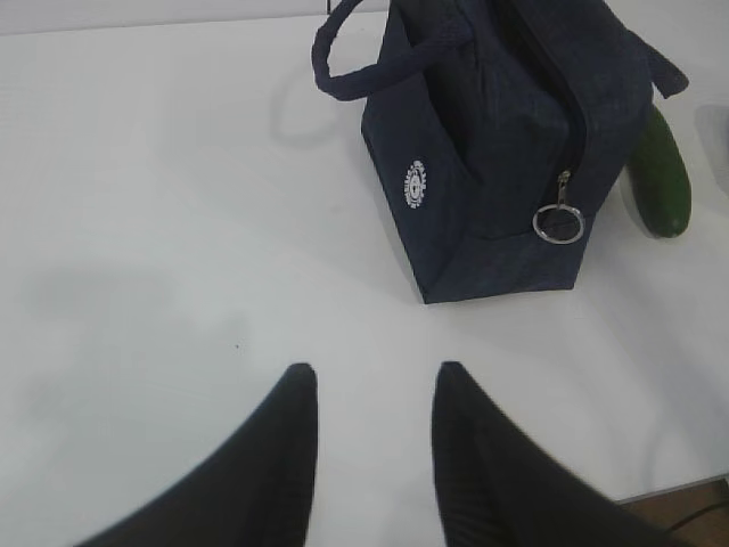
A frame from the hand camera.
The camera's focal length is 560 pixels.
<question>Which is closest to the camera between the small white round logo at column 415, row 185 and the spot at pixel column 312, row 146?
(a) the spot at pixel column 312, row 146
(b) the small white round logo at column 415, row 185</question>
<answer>b</answer>
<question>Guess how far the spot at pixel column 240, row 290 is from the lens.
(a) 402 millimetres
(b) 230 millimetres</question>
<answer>a</answer>
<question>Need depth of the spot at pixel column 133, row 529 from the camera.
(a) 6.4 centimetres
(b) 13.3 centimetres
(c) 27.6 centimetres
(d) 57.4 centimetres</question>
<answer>a</answer>
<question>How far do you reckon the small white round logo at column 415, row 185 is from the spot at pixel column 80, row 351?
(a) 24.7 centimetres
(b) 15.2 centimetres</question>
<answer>a</answer>
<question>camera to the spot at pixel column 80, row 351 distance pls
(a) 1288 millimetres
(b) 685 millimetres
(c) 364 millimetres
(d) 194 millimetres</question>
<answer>c</answer>
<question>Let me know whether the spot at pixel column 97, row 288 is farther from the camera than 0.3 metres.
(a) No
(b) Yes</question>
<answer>b</answer>
